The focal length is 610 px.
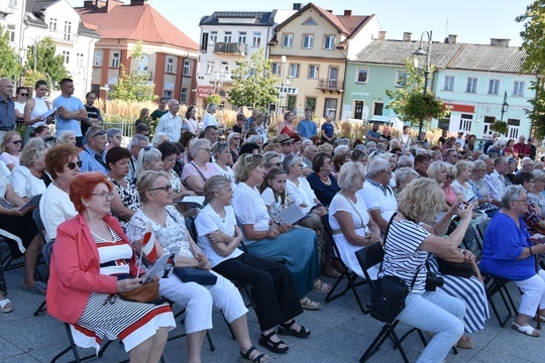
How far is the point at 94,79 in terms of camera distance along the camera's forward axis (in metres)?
61.9

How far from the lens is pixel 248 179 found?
579cm

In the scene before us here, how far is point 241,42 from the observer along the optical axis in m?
58.2

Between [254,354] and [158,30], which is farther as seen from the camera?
[158,30]

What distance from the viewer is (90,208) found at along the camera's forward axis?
3.83m

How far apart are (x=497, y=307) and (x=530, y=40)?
27053 millimetres

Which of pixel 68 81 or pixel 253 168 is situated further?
pixel 68 81

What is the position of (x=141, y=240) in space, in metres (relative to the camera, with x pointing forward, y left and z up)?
(4.24, 0.91, -0.41)

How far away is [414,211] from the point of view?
181 inches

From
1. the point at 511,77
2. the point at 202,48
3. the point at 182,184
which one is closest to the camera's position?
the point at 182,184

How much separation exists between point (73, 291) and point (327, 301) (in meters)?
3.14

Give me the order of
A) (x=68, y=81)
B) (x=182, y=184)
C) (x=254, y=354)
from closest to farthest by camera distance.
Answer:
(x=254, y=354) → (x=182, y=184) → (x=68, y=81)

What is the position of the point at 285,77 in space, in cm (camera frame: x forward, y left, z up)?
(5590, -114, 955)

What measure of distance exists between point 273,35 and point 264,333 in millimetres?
54315

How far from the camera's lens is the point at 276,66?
185 feet

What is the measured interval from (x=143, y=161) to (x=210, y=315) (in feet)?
8.65

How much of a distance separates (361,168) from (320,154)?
5.02 feet

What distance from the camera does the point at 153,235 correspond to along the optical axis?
4.36m

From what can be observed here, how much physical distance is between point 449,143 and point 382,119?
846 inches

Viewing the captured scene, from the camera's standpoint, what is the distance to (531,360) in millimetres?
5288

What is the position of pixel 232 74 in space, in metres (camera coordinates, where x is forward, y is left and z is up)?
(47.95, 3.14, 8.44)

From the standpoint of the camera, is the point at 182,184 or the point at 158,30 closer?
the point at 182,184

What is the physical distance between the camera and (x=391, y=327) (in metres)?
4.71
